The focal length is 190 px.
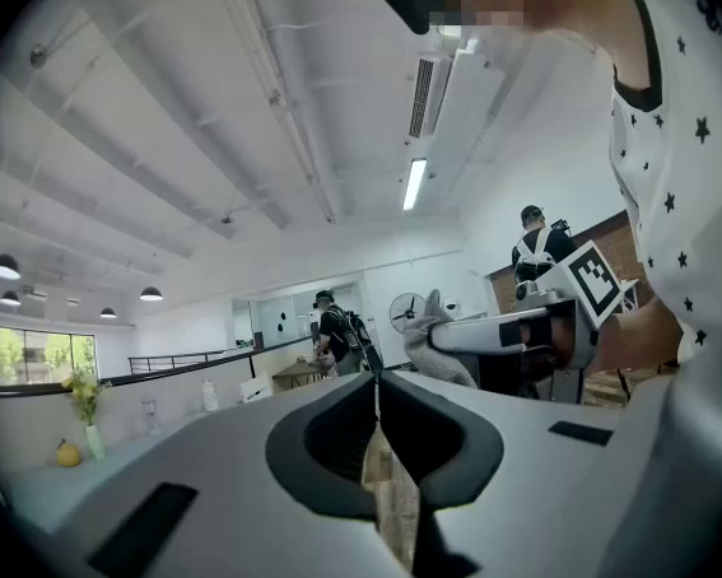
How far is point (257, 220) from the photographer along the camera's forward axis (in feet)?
12.846

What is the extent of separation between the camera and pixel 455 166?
2597 millimetres

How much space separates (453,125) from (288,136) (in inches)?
84.59

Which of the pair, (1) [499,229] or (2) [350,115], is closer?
(2) [350,115]

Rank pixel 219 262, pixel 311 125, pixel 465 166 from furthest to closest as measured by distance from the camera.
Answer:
1. pixel 219 262
2. pixel 465 166
3. pixel 311 125

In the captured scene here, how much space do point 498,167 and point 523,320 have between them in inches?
144.87

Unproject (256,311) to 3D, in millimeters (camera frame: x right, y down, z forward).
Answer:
(-3243, 714, 5620)

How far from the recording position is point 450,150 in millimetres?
2309

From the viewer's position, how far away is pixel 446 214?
404.0 centimetres

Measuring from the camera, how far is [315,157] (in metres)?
2.269

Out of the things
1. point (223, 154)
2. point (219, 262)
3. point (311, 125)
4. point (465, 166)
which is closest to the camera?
point (311, 125)

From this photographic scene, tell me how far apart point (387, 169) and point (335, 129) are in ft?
3.794

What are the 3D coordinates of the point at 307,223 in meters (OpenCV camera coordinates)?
(-1.260, -1.520, 4.266)

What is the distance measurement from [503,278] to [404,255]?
2.117 m

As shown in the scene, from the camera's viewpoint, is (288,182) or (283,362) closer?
(283,362)

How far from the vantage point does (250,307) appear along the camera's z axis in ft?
17.651

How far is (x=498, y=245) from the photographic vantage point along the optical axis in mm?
2963

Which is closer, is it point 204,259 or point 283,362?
point 283,362

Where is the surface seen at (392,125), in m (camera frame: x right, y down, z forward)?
(0.401, -2.195, 2.051)

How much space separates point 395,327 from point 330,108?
352.3cm

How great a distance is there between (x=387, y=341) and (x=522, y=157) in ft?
12.911

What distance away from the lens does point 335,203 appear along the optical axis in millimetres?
3530

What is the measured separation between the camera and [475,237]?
11.791ft
